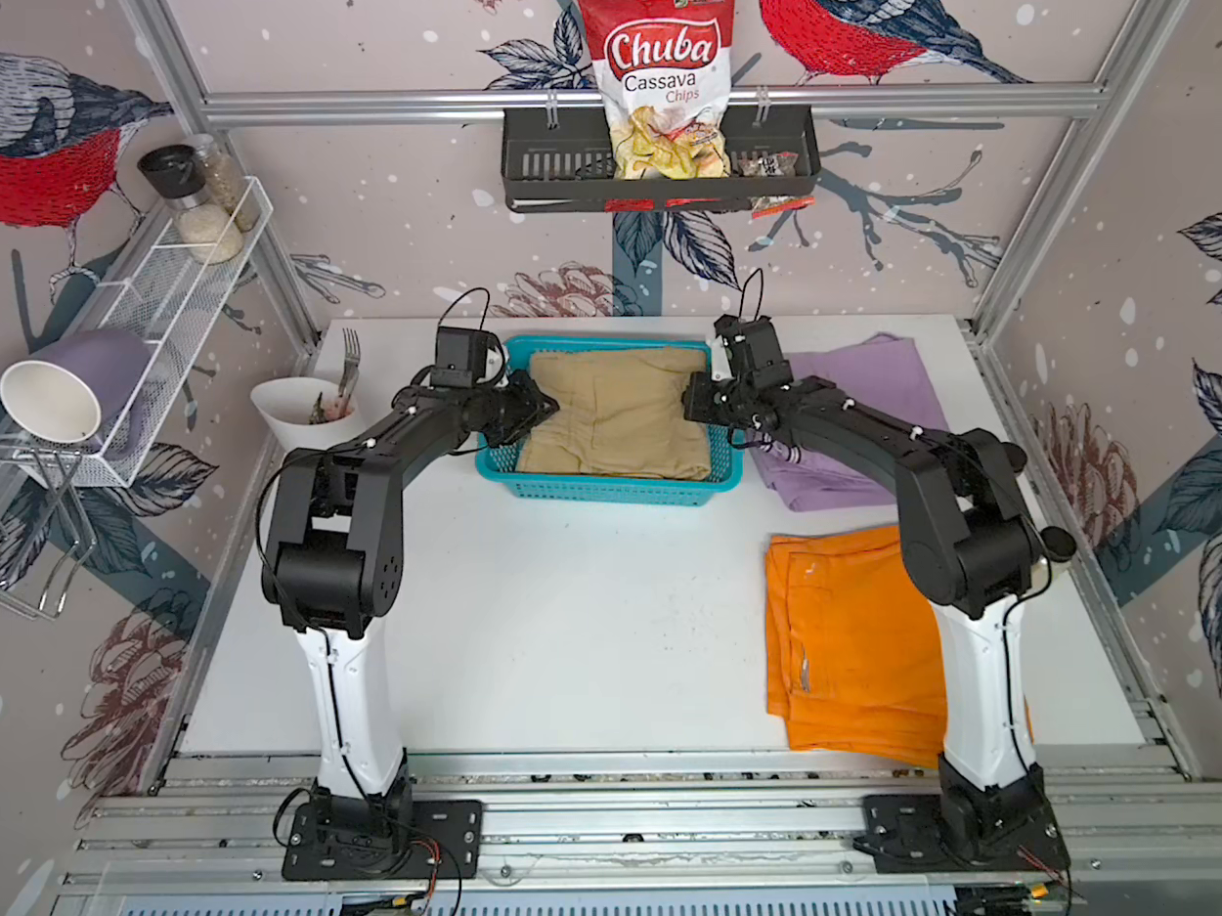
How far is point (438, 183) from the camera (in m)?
1.08
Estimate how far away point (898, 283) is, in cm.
123.4
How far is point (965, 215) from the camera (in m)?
1.13
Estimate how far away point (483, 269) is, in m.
1.21
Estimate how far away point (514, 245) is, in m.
1.15
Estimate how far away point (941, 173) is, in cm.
109.0
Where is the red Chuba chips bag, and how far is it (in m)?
(669, 105), 0.854 m
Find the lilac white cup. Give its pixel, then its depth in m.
(70, 393), 0.619 m
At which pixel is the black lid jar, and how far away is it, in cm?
(180, 184), 79.5 cm
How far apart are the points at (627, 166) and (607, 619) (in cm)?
57.4
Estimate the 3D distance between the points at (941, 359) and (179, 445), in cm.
116.7
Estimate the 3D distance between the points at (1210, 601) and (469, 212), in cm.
109.0
